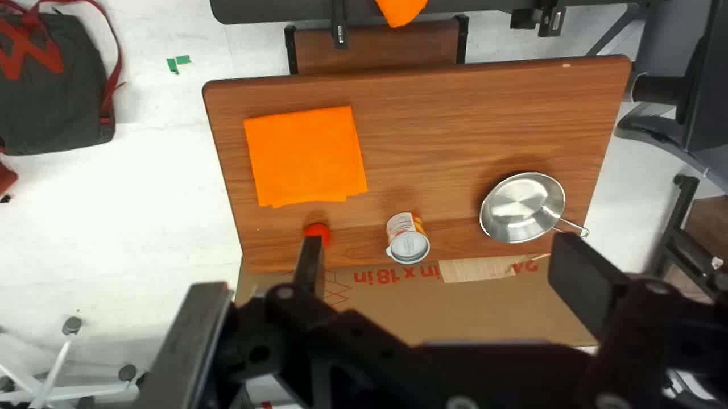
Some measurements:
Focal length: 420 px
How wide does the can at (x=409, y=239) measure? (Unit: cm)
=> Best guess: 6.2 centimeters.
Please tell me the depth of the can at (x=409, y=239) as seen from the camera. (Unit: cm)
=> I'd estimate 63.1 centimeters.
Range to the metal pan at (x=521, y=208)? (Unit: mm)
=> Looks like 661 millimeters.
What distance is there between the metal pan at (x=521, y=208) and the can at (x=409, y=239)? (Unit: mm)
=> 190 millimeters
